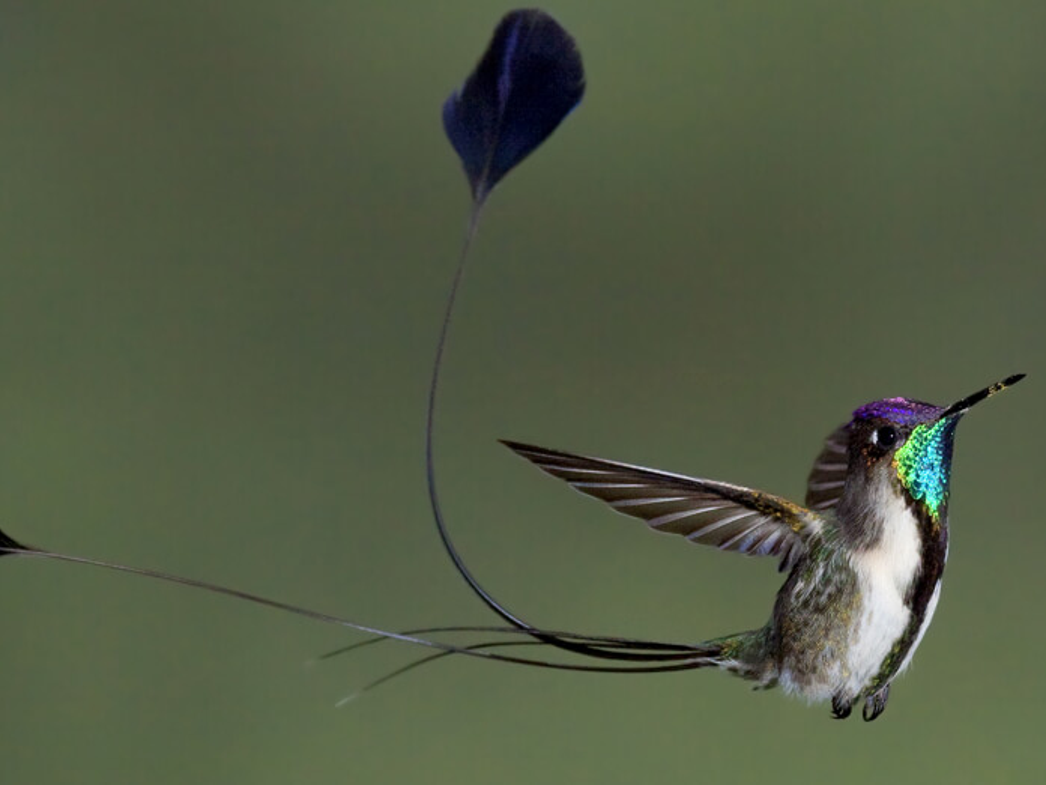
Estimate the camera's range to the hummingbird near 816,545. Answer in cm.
34.8 centimetres
